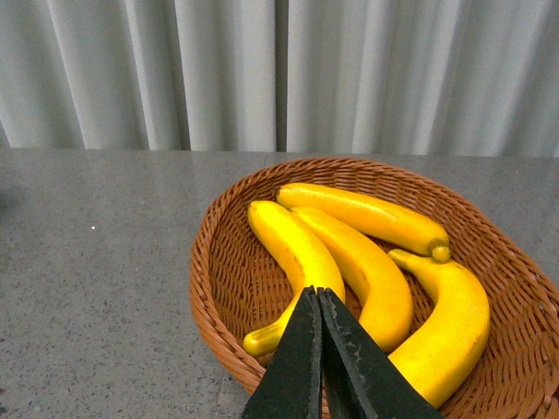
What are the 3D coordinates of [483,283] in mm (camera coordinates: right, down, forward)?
(167, 61, 299)

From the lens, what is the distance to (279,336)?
9.14 inches

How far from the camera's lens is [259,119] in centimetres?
63.7

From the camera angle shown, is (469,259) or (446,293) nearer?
(446,293)

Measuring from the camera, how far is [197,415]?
23.7cm

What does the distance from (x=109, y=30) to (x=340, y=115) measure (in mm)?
409

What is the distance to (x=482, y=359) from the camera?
0.25 m

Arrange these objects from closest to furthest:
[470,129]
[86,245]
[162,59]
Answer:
[86,245] → [162,59] → [470,129]

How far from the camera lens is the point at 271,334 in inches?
9.14

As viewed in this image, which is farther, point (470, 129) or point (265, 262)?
point (470, 129)

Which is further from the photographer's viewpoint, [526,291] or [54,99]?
[54,99]

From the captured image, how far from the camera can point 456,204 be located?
1.162 feet

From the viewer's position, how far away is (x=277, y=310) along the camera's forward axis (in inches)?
11.96

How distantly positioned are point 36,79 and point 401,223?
64.9 cm

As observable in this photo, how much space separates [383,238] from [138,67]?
47.7 cm

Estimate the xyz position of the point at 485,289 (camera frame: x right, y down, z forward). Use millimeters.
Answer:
(166, 64, 295)

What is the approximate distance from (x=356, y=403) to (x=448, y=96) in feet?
2.11

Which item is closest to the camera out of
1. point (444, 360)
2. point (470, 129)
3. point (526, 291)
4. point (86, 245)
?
point (444, 360)

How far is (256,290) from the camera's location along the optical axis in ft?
1.07

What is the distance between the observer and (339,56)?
0.61 metres

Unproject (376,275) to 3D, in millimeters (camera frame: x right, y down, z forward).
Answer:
(78, 53, 293)

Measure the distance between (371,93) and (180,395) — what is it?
52.8cm
